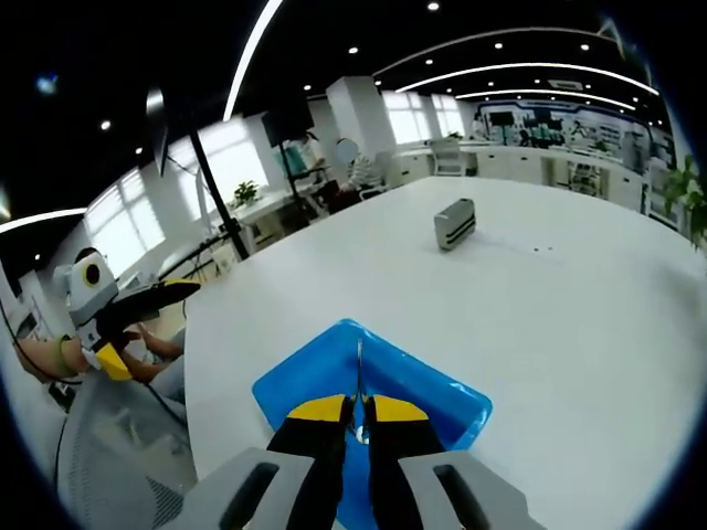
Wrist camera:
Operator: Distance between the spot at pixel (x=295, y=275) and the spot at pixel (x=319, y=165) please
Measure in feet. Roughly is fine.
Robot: 6 feet
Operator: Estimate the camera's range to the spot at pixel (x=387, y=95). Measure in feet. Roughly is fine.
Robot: 13 feet
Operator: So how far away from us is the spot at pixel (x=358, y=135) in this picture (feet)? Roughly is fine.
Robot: 10 feet
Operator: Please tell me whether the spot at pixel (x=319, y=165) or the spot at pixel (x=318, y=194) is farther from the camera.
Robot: the spot at pixel (x=318, y=194)
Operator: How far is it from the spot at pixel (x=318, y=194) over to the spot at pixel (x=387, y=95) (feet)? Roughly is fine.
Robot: 13 feet
